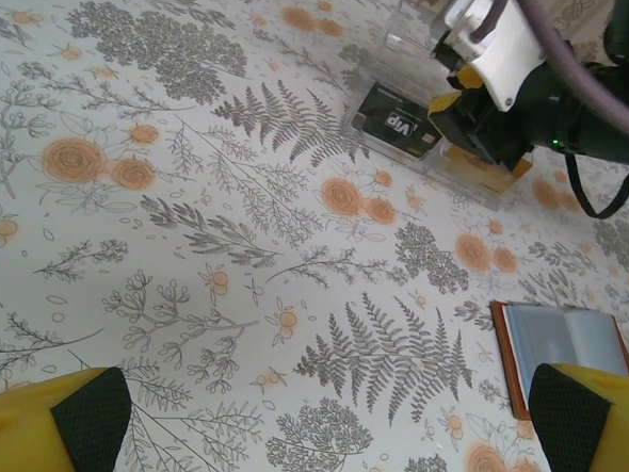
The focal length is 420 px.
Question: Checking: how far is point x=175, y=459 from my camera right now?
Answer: approximately 24 centimetres

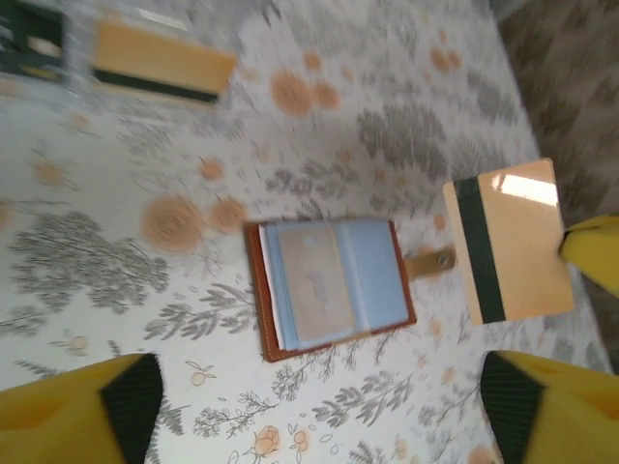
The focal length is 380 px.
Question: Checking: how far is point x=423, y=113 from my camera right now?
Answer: approximately 47 centimetres

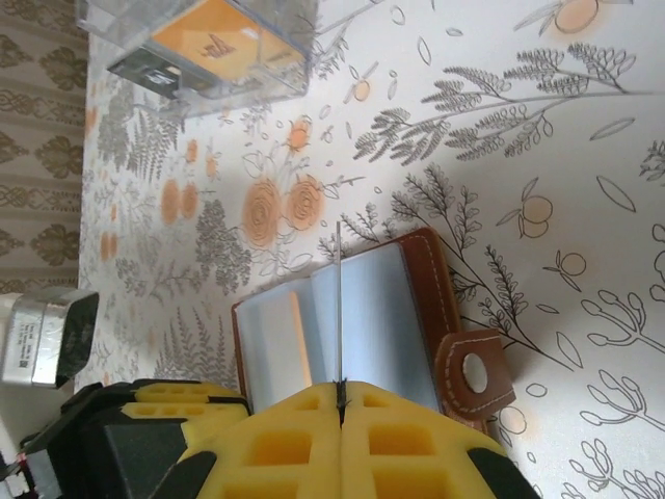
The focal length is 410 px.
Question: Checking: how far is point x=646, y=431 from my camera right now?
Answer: approximately 11 centimetres

